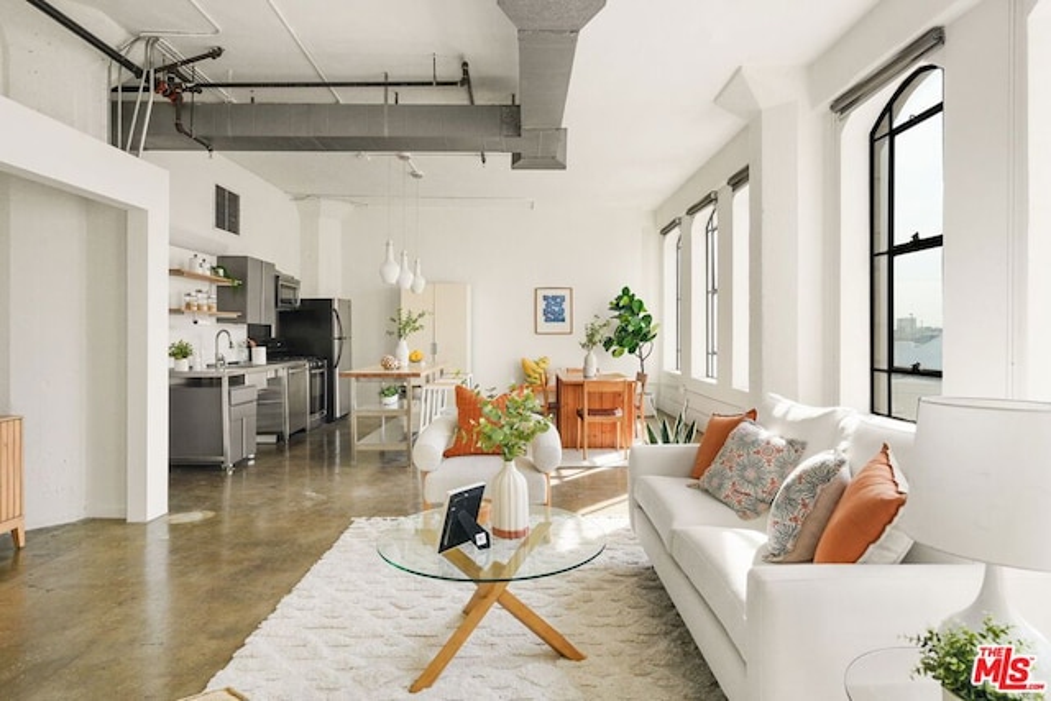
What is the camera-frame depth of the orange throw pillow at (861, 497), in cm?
183.8
